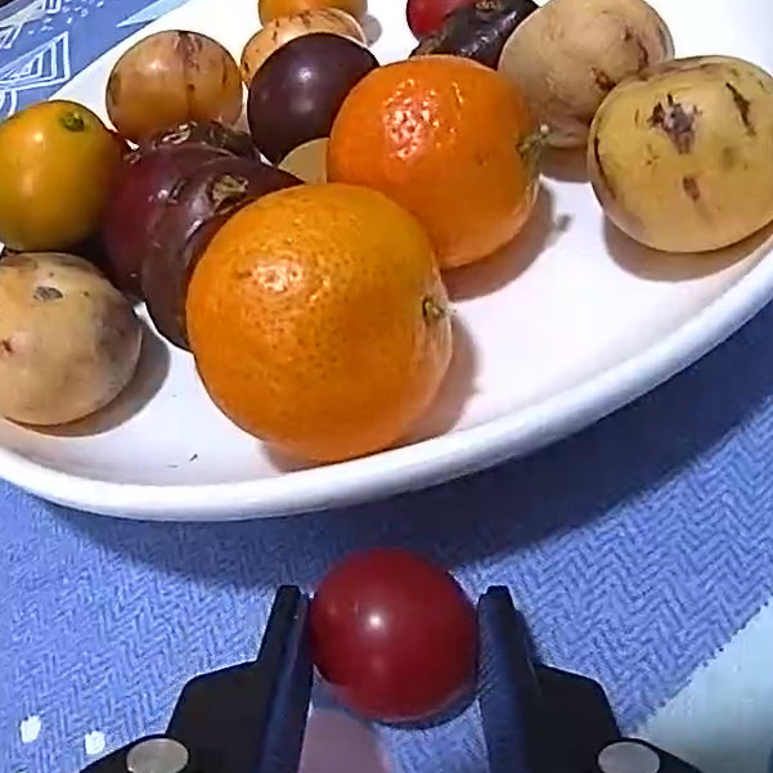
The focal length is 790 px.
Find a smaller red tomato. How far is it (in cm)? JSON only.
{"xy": [394, 623], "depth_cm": 11.3}
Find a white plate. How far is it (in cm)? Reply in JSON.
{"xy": [572, 320], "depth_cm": 15.6}
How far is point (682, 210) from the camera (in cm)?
13.3
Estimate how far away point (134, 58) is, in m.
0.21
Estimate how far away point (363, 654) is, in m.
0.11
